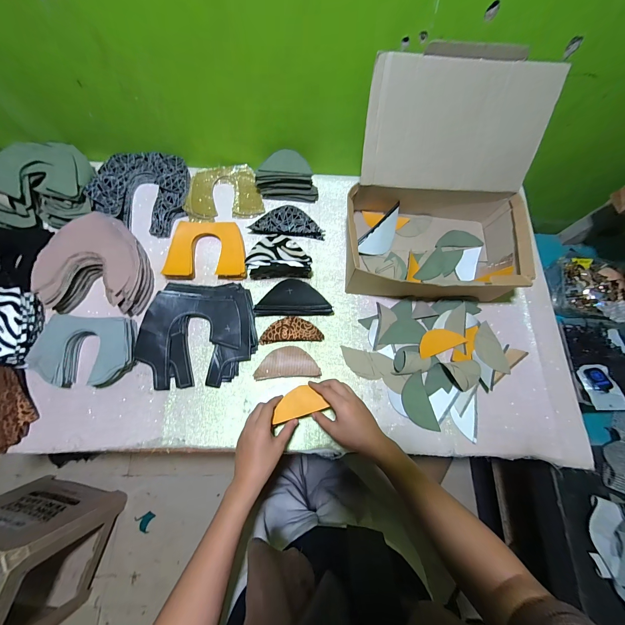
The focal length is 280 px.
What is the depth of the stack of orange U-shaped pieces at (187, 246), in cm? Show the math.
Edges: (161, 270), (246, 270)
True size ~ 17.4 cm
Size in pixels = 246 - 161 = 85 px
Depth = focal length * true size / size in pixels = 280 * 17.4 / 85 = 57.3 cm
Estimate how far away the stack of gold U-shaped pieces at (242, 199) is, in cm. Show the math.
Edges: (184, 206), (264, 206)
True size ~ 18.0 cm
Size in pixels = 264 - 184 = 80 px
Depth = focal length * true size / size in pixels = 280 * 18.0 / 80 = 63.0 cm
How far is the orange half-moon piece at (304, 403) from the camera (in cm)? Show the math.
Edges: (271, 423), (328, 404)
True size ~ 10.0 cm
Size in pixels = sqrt((328 - 271)**2 + (423 - 404)**2) = 60 px
Depth = focal length * true size / size in pixels = 280 * 10.0 / 60 = 46.7 cm
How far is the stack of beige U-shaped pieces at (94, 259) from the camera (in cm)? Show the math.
Edges: (30, 277), (153, 276)
True size ~ 23.8 cm
Size in pixels = sqrt((153 - 30)**2 + (277 - 276)**2) = 123 px
Depth = focal length * true size / size in pixels = 280 * 23.8 / 123 = 54.2 cm
